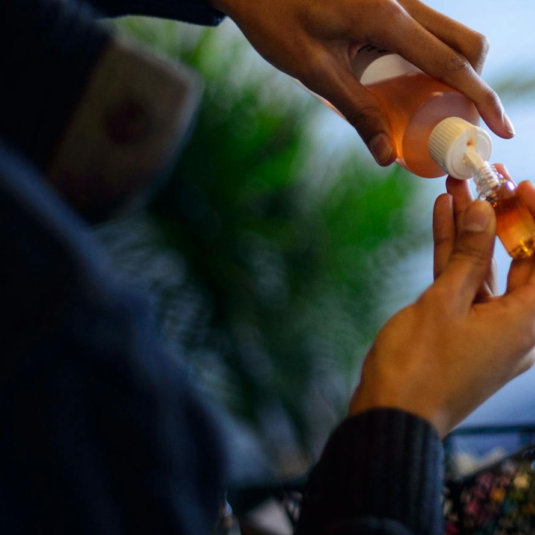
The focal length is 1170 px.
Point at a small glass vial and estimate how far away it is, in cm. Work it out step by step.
Pixel: (507, 210)
Edge pixels: (470, 148), (532, 255)
Apparent size = √((532 - 470)² + (255 - 148)²) = 124 px
Real size ≈ 6.2 cm
Depth = focal length × real size / apparent size = 1170 × 6.2 / 124 = 58.5 cm
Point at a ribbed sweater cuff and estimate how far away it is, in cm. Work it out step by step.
Pixel: (377, 476)
Edge pixels: (303, 507), (442, 448)
Apparent size = √((442 - 303)² + (507 - 448)²) = 151 px
Real size ≈ 6.1 cm
Depth = focal length × real size / apparent size = 1170 × 6.1 / 151 = 47.3 cm
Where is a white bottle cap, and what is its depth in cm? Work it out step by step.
Pixel: (457, 145)
Edge pixels: (428, 140), (490, 151)
Apparent size = √((490 - 428)² + (151 - 140)²) = 63 px
Real size ≈ 3.1 cm
Depth = focal length × real size / apparent size = 1170 × 3.1 / 63 = 57.6 cm
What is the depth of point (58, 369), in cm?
37.6
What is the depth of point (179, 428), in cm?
39.1
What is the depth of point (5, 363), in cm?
37.2
